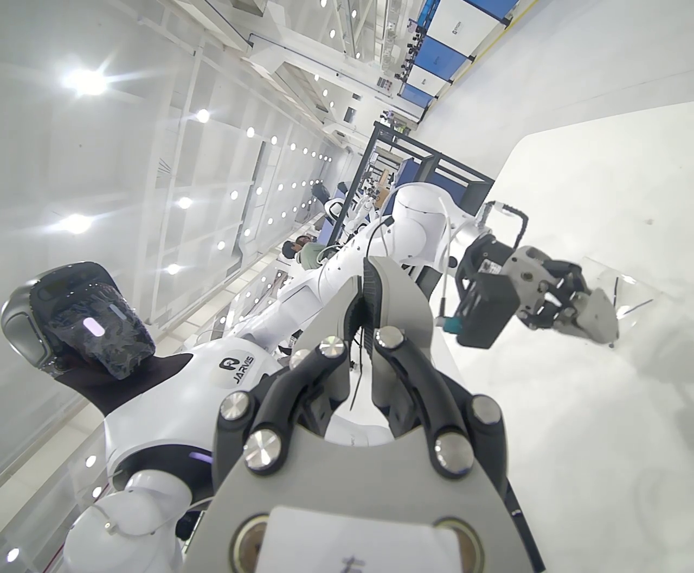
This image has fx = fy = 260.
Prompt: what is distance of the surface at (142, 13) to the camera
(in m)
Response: Estimated at 2.583 metres.

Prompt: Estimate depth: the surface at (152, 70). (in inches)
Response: Roughly 119.0 inches from the viewpoint.

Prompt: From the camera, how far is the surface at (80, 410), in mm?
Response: That's 3610 millimetres.

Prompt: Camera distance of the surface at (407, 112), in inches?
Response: The depth is 212.5 inches.

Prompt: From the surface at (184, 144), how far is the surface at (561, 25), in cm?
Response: Roughly 479.1 centimetres.

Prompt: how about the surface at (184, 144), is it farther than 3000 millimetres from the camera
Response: Yes.

